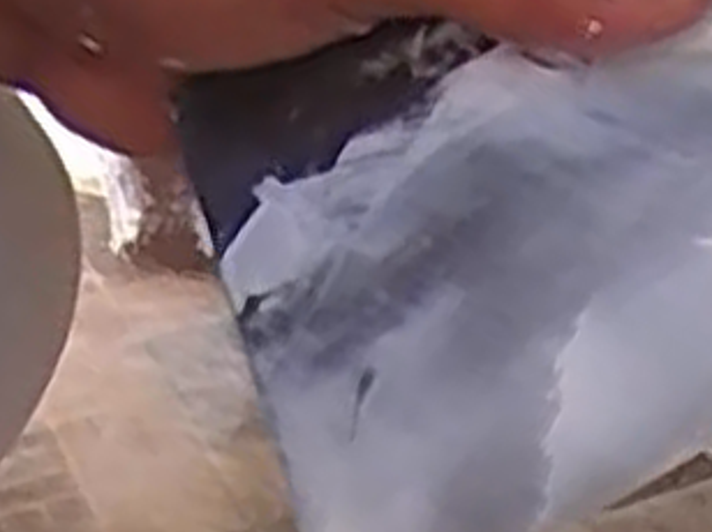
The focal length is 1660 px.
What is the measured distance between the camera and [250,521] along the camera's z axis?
31.58 inches

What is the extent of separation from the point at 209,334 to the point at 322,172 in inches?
26.84

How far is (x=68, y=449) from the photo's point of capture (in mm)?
866

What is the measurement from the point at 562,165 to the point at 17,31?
9.8cm

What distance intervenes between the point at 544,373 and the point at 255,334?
2.08 inches

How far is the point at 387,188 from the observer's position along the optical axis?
0.910ft

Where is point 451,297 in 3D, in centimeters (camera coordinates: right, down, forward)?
(1.6, 0.5, 27.3)

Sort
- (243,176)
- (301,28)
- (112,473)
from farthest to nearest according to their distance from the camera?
(112,473) > (243,176) > (301,28)

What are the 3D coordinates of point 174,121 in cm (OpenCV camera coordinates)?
(-3.2, -2.6, 29.5)

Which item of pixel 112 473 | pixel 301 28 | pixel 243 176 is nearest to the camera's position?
pixel 301 28

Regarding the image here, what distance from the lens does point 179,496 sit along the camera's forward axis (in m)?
0.828

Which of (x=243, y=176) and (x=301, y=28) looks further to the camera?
(x=243, y=176)

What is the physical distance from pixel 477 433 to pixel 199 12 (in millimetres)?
81

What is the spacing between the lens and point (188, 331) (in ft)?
3.142

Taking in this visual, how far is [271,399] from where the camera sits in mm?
286

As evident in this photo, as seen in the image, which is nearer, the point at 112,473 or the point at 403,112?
the point at 403,112

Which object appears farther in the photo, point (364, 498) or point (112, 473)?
point (112, 473)

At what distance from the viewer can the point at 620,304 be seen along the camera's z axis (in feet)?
0.855

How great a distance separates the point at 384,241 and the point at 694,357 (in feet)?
0.182

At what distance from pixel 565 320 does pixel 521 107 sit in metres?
0.035

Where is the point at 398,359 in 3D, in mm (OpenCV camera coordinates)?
(7, 16, 277)

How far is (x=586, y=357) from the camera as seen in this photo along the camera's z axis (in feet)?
0.862

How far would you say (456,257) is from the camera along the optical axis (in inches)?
10.75
